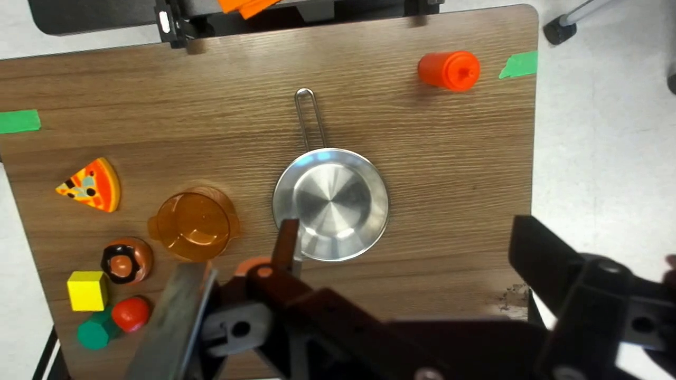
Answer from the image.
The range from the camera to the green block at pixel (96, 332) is 0.48 metres.
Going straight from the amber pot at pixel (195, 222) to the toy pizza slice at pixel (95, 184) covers 0.12 metres.
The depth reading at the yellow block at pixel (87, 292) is 0.48 metres.
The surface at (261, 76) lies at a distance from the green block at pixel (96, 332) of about 0.37 metres.
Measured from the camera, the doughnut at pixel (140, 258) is 0.47 metres away.
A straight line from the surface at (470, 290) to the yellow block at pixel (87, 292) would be 0.48 metres long.
